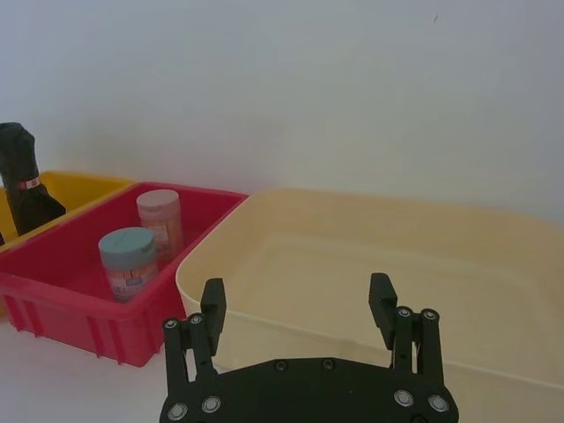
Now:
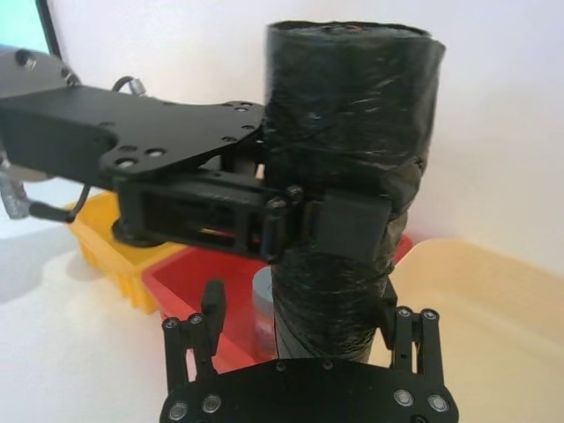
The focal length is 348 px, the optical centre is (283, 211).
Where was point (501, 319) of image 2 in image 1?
[330, 242]
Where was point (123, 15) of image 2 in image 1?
out of view
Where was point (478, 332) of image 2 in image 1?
[315, 256]
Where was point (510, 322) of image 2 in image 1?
[336, 241]
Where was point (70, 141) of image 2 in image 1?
out of view
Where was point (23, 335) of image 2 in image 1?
out of view
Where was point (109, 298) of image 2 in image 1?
out of view
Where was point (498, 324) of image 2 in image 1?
[329, 246]
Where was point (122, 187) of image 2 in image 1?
moved
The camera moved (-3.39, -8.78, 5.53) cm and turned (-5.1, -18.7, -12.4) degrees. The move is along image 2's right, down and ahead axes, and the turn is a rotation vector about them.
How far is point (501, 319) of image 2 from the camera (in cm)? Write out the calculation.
In image 1: (330, 242)
Lens distortion: small
Without the rotation = (330, 242) rotated by (5.1, 18.7, 12.4) degrees = (449, 236)
Parallax in y = 236 − 319 = -83 px
Pixels from centre = 236 − 211 = 25 px
Depth = (focal length × move down − pixels from centre × move ahead) / parallax = (348 × (-8.78) − 25 × 5.53) / (-83) = (-3055.44 − 138.25) / (-83) = -3193.69 / (-83) = 38.5 cm
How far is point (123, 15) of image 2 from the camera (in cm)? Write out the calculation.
In image 1: out of view, so can't triangulate
Estimated depth ≈ 60.7 cm
